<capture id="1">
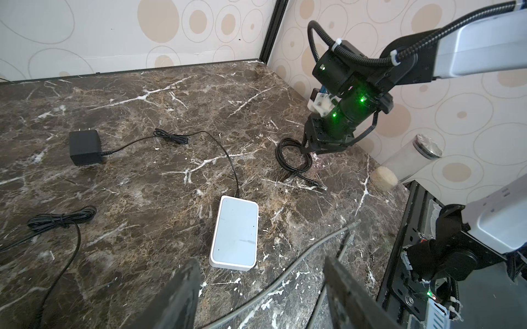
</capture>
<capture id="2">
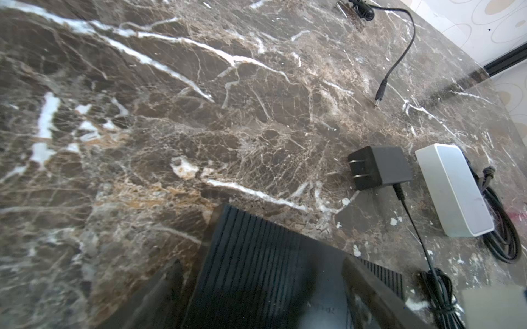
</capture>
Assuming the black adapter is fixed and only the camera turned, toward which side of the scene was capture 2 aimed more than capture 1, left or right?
left
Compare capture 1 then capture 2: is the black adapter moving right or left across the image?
right
